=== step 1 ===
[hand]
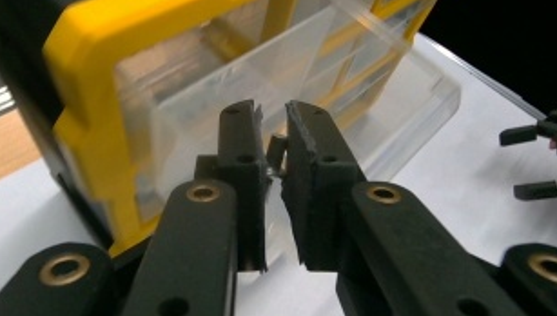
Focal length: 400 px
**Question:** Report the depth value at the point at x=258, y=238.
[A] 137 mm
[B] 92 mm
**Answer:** B

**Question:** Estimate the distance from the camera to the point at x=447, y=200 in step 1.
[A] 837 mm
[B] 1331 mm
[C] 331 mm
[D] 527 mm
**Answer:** D

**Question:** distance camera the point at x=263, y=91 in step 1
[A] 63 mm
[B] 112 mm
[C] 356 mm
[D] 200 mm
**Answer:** D

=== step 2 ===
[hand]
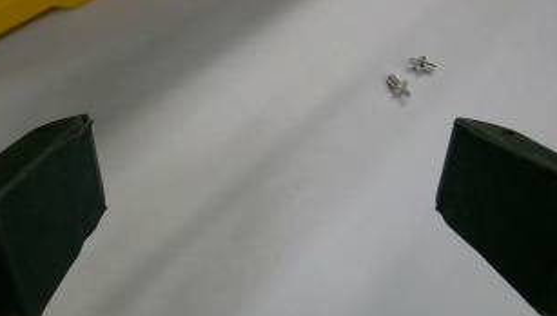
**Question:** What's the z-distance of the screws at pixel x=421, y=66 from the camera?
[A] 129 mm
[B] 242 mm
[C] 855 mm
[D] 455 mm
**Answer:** B

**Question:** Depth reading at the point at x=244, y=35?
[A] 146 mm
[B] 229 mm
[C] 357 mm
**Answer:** B

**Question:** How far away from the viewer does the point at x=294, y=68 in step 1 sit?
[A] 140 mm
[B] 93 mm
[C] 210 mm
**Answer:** C

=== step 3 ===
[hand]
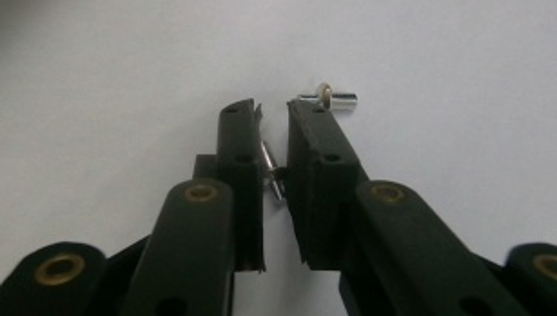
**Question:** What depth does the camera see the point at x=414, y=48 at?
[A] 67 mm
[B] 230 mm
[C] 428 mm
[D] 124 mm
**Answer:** D

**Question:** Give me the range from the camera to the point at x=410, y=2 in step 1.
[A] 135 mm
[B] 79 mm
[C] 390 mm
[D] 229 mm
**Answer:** C

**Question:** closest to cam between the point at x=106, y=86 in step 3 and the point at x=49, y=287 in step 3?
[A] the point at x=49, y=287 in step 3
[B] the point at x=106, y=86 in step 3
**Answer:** A

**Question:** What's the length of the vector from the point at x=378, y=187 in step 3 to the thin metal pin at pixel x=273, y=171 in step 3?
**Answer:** 30 mm.

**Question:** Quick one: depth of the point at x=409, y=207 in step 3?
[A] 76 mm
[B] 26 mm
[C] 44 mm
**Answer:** A

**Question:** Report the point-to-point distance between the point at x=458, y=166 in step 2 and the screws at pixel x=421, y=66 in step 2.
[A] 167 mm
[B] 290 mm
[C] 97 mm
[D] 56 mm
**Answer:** A

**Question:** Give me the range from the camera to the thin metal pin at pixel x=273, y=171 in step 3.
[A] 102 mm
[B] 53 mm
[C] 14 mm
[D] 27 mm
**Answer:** A

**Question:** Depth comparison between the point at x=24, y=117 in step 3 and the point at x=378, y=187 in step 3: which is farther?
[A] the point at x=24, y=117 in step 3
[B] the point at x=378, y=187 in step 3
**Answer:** A

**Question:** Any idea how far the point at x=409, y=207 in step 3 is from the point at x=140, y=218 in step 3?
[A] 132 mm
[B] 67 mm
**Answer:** B

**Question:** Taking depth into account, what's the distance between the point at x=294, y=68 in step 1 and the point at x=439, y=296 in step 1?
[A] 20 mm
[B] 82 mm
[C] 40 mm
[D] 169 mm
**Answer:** D

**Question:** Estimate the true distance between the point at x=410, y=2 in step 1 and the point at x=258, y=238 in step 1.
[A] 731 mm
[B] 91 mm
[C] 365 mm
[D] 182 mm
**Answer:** C

